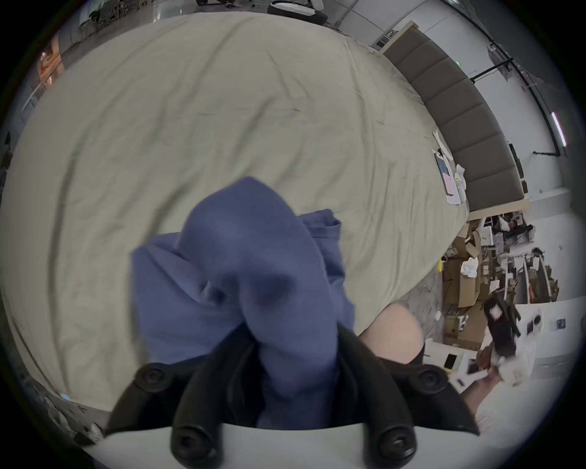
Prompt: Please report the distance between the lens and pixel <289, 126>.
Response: 22.1 cm

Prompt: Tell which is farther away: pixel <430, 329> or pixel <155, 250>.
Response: pixel <430, 329>

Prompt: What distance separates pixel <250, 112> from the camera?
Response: 20.3 cm

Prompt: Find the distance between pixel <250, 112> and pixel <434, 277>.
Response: 184.5 cm

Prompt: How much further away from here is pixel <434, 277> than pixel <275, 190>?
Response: 106.1 cm

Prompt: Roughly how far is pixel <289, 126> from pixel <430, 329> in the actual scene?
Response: 200.5 cm

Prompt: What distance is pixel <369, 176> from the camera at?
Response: 26.6 cm

